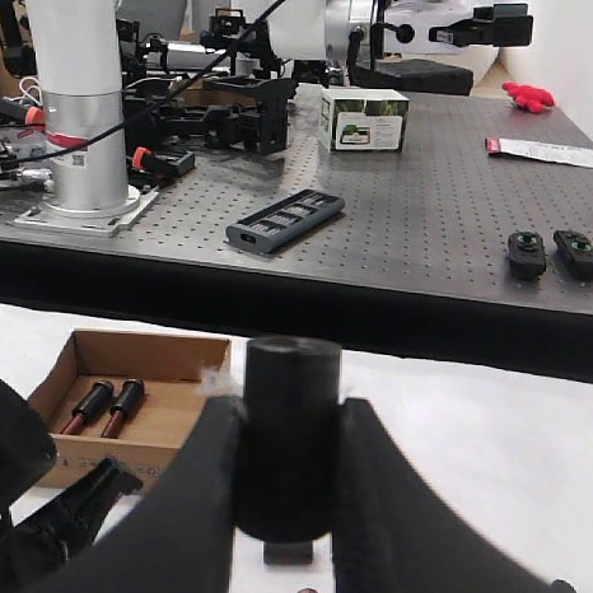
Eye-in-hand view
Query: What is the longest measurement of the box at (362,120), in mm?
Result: close to 162 mm
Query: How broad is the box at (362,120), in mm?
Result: Around 107 mm across.
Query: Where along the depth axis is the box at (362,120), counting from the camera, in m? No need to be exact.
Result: Approximately 1.14 m.
